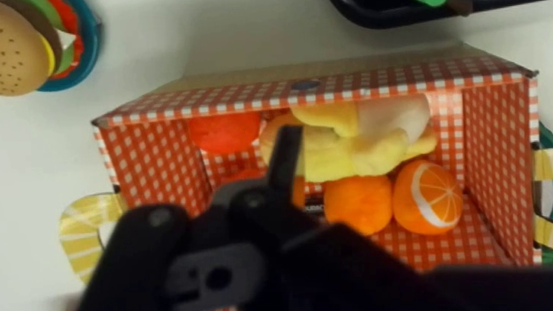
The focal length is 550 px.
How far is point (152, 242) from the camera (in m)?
0.100
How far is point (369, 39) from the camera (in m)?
0.410
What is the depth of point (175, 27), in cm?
41.1
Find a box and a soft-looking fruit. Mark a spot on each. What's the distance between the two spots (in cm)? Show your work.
Box: at (157, 170), depth: about 38.4 cm
Soft-looking fruit: at (427, 193), depth: about 40.5 cm
Difference across the image: about 19.5 cm
Depth difference = 40.5 - 38.4 = 2.1 cm
Straight-line distance = sqrt(difference across the image^2 + depth difference^2) = sqrt(19.5^2 + 2.1^2) = 19.6 cm
